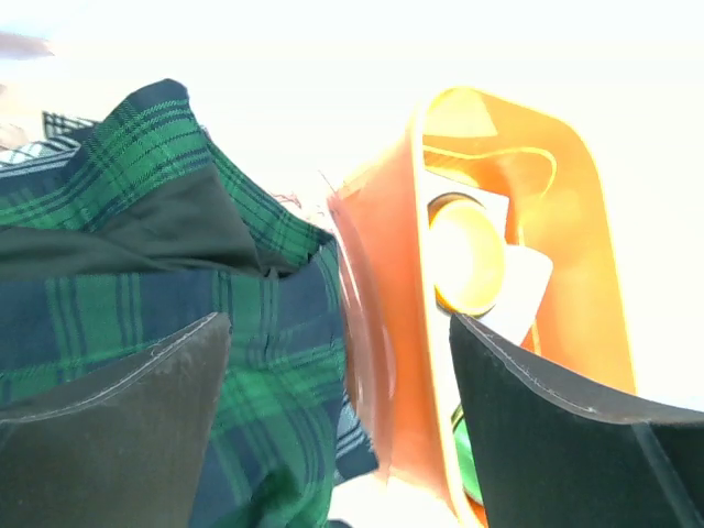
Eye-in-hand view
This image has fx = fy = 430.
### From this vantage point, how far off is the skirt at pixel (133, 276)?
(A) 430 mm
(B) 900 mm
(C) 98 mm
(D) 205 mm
D

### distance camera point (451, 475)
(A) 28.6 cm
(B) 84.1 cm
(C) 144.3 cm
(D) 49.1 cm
A

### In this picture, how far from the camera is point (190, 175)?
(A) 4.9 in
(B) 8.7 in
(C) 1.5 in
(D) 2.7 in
B

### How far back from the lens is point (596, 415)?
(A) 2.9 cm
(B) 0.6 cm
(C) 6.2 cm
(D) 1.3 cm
C

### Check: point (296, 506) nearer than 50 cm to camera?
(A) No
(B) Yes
B

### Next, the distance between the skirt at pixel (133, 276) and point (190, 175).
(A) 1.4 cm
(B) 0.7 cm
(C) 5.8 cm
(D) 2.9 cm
C

